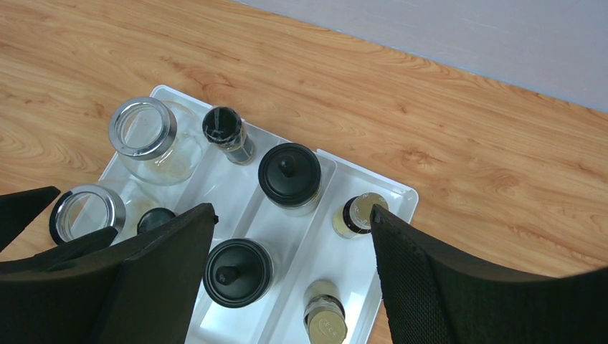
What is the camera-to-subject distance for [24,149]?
441 millimetres

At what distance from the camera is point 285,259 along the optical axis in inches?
15.29

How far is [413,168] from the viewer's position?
0.41m

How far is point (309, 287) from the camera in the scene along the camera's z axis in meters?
0.37

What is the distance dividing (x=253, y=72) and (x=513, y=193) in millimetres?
394

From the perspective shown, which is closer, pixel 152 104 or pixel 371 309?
pixel 152 104

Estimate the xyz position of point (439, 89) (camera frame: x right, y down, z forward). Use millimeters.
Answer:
(198, -116, 439)

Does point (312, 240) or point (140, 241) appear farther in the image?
point (312, 240)

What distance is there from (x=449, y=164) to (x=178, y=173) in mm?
353

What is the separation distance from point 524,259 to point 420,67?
288 millimetres

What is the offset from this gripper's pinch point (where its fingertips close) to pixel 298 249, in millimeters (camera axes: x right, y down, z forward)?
(3, 80, 235)

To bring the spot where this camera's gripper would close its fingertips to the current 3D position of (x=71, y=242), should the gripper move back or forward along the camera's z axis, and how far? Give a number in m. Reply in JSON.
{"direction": "forward", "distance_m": 0.098}

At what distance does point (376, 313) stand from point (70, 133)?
487 millimetres

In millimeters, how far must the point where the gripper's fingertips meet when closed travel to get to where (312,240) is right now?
254

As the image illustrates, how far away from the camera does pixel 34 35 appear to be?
0.49m

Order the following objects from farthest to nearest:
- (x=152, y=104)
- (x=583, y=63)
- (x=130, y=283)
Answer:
(x=583, y=63) → (x=152, y=104) → (x=130, y=283)

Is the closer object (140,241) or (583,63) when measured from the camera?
(140,241)

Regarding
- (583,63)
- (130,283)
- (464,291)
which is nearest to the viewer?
(464,291)

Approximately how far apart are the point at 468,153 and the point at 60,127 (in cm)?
58.1

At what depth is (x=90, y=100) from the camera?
457mm

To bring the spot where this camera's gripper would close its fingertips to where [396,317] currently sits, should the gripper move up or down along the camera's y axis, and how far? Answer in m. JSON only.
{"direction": "down", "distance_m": 0.030}

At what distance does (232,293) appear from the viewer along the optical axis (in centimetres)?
27.5

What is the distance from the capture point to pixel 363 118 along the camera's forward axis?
1.420 feet

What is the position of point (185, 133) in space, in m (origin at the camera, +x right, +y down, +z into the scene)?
(-0.132, -0.042, 0.352)

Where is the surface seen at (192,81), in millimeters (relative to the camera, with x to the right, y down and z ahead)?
(-162, -132, 458)

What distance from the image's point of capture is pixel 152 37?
47.9 cm

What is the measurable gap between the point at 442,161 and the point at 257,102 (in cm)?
26.9
